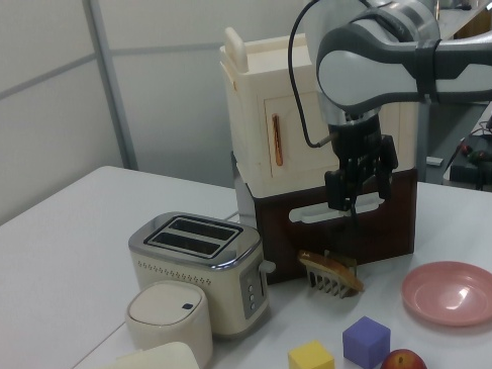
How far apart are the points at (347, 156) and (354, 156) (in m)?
0.011
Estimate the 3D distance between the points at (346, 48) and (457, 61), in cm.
12.8
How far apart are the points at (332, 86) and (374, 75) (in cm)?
5.5
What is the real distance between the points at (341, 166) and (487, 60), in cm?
32.4
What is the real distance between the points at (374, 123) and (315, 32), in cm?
15.7
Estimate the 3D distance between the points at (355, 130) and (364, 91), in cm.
16.6
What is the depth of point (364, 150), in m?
0.896
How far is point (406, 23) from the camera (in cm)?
74.4
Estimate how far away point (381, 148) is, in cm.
96.9
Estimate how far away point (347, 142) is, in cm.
89.2
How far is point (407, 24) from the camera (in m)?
0.744
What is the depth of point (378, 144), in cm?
90.5
